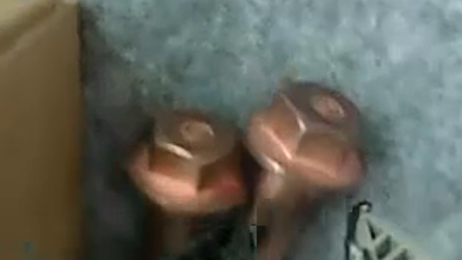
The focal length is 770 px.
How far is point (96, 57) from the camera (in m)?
0.13
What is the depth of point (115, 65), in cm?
12.7
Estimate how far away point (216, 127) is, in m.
0.12
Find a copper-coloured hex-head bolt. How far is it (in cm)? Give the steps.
Position in the image: (185, 166)
Endpoints: (175, 109), (199, 234)
Size in the image = √((199 − 175)² + (234 − 109)²) = 127 px
True size ≈ 2.0 cm
Depth = focal length × true size ÷ size in the image = 770 × 2.0 ÷ 127 = 12.1 cm
